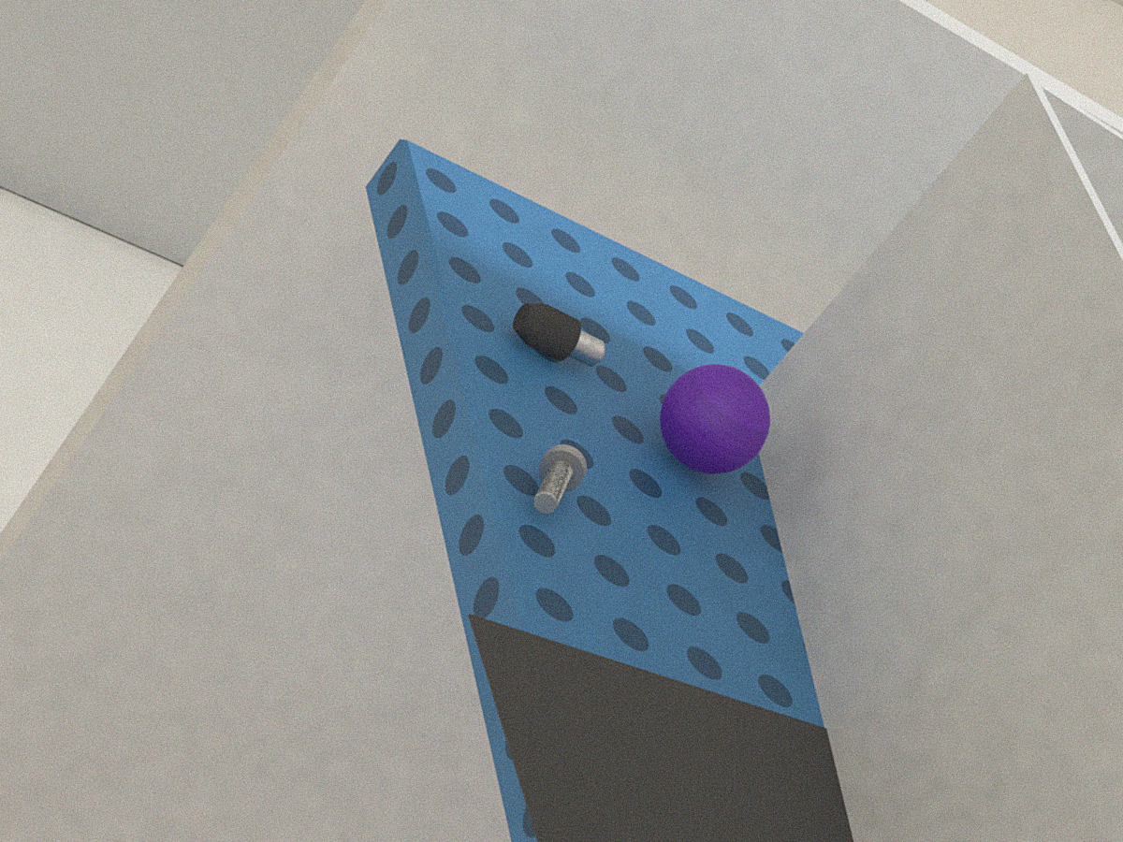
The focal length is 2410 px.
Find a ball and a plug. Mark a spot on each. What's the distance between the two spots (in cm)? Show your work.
Ball: at (715, 418), depth ~ 85.0 cm
Plug: at (557, 334), depth ~ 86.2 cm
Gap in the image plane ~ 6.4 cm
Depth gap = 86.2 - 85.0 = 1.2 cm
Straight-line distance = sqrt(gap in the image plane**2 + depth gap**2) = sqrt(6.4**2 + 1.2**2) = 6.5 cm
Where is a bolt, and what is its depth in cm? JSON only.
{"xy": [559, 476], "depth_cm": 78.6}
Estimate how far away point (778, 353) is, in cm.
100.5
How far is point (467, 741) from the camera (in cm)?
125.9
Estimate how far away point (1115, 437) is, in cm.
72.7
